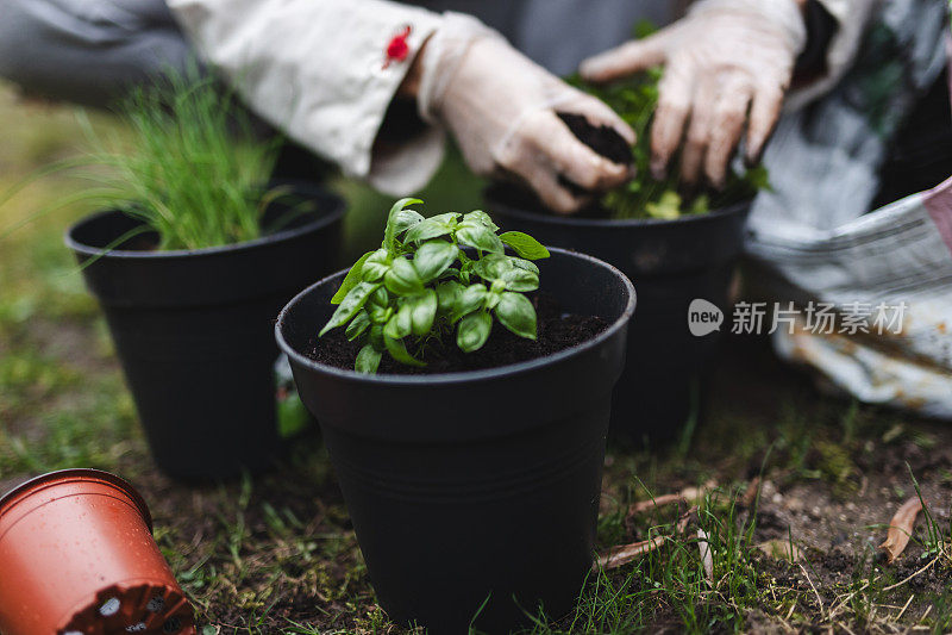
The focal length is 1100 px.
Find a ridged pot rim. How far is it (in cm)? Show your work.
Pixel: (461, 375)
Edges: (293, 361), (628, 318)
Apparent size = √((628 − 293)² + (361 − 318)²) = 338 px
Actual size ≈ 15.8 cm
Depth = focal length × actual size / apparent size = 1100 × 15.8 / 338 = 51.4 cm
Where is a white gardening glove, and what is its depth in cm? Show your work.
Pixel: (514, 113)
Edges: (426, 44), (609, 187)
Apparent size = √((609 − 426)² + (187 − 44)²) = 232 px
Actual size ≈ 15.4 cm
Depth = focal length × actual size / apparent size = 1100 × 15.4 / 232 = 73.0 cm
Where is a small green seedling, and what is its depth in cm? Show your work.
Pixel: (437, 287)
Edges: (320, 332), (546, 254)
Apparent size = √((546 − 320)² + (332 − 254)²) = 239 px
Actual size ≈ 12.0 cm
Depth = focal length × actual size / apparent size = 1100 × 12.0 / 239 = 55.2 cm
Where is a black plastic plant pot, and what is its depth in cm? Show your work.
Pixel: (206, 331)
Edges: (180, 477), (296, 184)
Apparent size = √((296 − 180)² + (477 − 184)²) = 315 px
Actual size ≈ 21.4 cm
Depth = focal length × actual size / apparent size = 1100 × 21.4 / 315 = 74.7 cm
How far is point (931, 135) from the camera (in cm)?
77.1
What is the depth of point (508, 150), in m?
0.73
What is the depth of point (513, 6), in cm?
96.9
